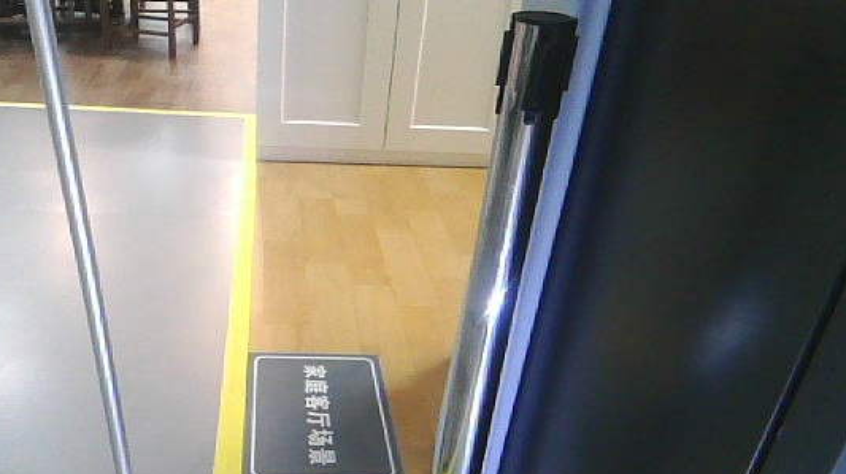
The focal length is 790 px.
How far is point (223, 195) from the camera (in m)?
2.678
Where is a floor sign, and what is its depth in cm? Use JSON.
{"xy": [321, 416], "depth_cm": 165.2}
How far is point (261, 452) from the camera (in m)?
1.540
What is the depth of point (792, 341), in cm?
65.3
